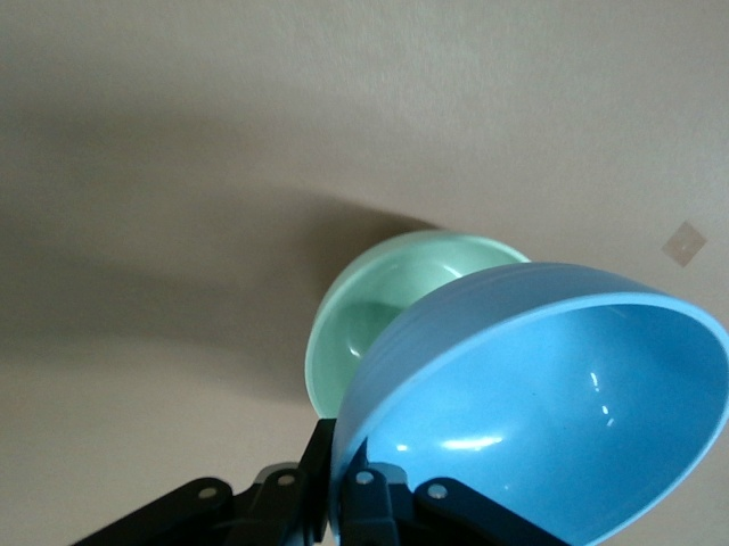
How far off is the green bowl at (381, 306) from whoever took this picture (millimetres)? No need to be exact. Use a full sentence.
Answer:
From the viewpoint of this photo, the green bowl at (381, 306) is 247 millimetres away.
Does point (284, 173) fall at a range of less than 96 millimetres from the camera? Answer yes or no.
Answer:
No.
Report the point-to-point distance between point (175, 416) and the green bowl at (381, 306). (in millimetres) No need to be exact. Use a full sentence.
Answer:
The direct distance between point (175, 416) and the green bowl at (381, 306) works out to 146 millimetres.
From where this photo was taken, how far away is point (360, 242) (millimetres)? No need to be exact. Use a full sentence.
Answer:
Point (360, 242) has a depth from the camera of 249 millimetres.
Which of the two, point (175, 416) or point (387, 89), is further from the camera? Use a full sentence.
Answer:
Of the pair point (175, 416) and point (387, 89), the one farther out is point (175, 416).
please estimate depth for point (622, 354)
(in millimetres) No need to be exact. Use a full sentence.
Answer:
Measured from the camera, point (622, 354) is 152 millimetres away.
